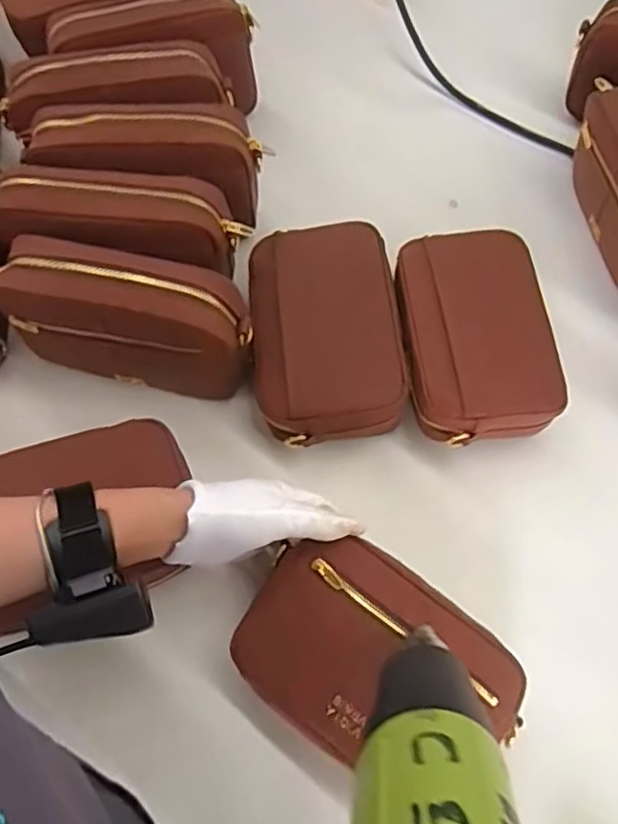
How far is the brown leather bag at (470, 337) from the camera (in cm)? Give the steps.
Edge pixels: (467, 231), (498, 439)
Actual size ≈ 19.1 cm
Apparent size = √((498 - 467)² + (439 - 231)²) = 210 px
Focal length ≈ 660 px
Depth = focal length · actual size / apparent size = 660 · 19.1 / 210 = 60.0 cm
